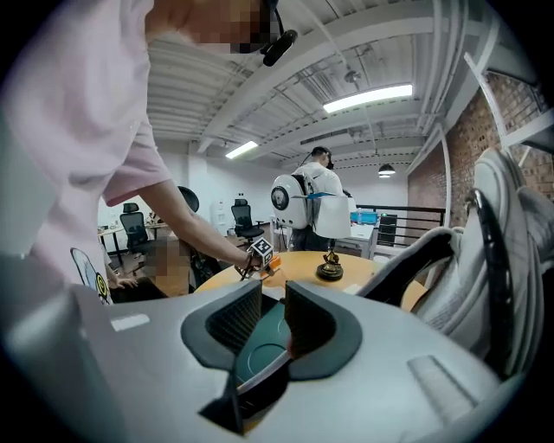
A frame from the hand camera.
Looking at this photo, is the spot at pixel (x=232, y=280) or the spot at pixel (x=177, y=208) farther from where the picture was taken? the spot at pixel (x=232, y=280)
Calculate the distance from the spot at pixel (x=321, y=150) to the spot at pixel (x=232, y=280). (Unit: m) Roughly is fine. approximately 1.31 metres
Out of the spot at pixel (x=243, y=264) and the spot at pixel (x=209, y=227), which one is the farther away? the spot at pixel (x=243, y=264)
Which one is closer up, the spot at pixel (x=285, y=188) or the spot at pixel (x=162, y=184)? the spot at pixel (x=162, y=184)
Please tell me the depth of the spot at pixel (x=321, y=150) as seen from the camera. (Unit: m) Roughly is fine. approximately 1.16 metres
Please estimate how far the spot at pixel (x=162, y=184) lies from the spot at pixel (x=209, y=227). (Unit: m) Roughly is fine. approximately 0.19 metres
